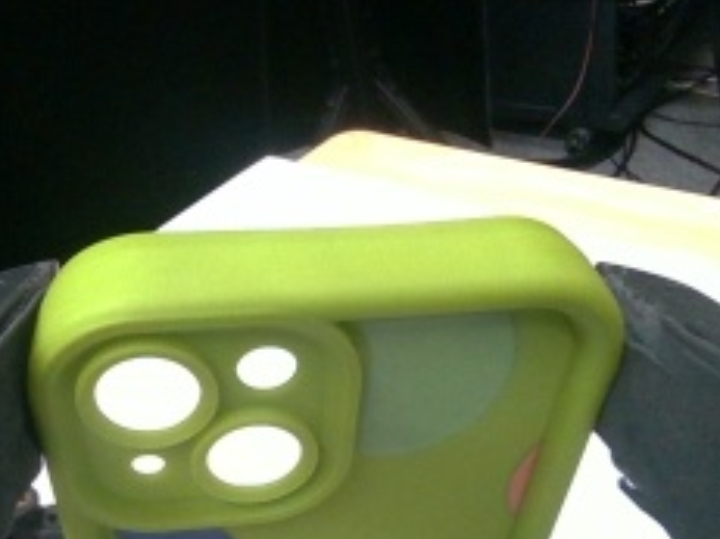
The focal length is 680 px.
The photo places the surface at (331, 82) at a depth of 154.3 cm.
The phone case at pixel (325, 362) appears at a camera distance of 7.9 cm.
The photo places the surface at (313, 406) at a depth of 8.2 cm.
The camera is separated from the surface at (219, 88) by 131.8 cm.
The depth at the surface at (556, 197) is 48.1 cm.
